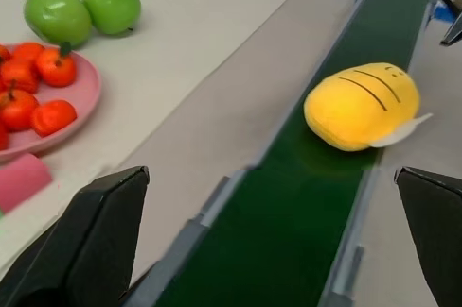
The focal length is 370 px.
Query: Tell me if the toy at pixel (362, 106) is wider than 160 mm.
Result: No.
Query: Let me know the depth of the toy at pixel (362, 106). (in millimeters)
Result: 280 mm.
